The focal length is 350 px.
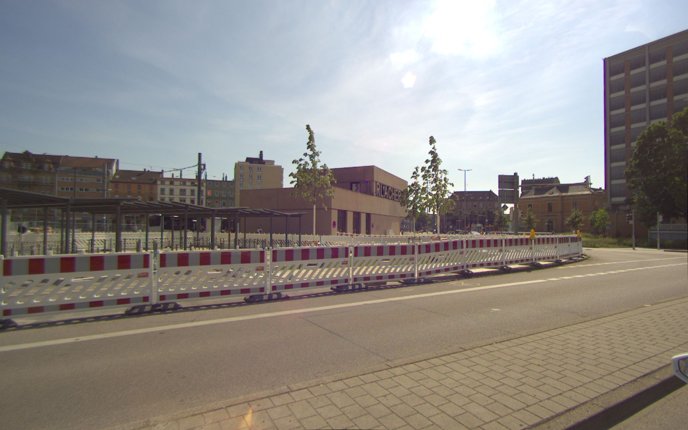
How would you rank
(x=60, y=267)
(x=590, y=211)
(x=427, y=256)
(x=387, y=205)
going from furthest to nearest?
(x=590, y=211) → (x=387, y=205) → (x=427, y=256) → (x=60, y=267)

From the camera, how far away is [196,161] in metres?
27.4

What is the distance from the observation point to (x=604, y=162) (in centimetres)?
7675

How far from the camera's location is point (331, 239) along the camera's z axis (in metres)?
23.8

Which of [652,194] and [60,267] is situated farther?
[652,194]

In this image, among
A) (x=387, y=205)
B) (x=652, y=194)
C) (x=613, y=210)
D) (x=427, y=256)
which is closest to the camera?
(x=427, y=256)

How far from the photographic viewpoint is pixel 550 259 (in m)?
14.7

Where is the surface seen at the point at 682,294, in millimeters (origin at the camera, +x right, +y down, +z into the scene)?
(6425, 1413, 6758)

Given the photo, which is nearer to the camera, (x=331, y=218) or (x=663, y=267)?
(x=663, y=267)

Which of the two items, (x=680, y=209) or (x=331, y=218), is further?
(x=680, y=209)

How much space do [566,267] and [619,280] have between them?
317 centimetres

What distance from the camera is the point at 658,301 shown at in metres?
6.03

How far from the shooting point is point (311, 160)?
1468 cm

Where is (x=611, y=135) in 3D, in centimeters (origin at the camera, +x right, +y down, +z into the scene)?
(5711, -1701, 7611)

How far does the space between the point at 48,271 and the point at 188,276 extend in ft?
14.3

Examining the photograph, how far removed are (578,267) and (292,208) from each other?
2053cm

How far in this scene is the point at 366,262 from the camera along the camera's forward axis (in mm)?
15493

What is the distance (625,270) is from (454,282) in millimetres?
6794

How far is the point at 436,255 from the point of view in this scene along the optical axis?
16912 millimetres

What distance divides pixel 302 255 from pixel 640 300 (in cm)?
646

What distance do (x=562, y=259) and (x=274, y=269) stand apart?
12238 millimetres

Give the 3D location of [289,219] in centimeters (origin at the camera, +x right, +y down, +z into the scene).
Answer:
(-459, 15, 2845)

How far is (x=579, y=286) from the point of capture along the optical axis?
27.6ft
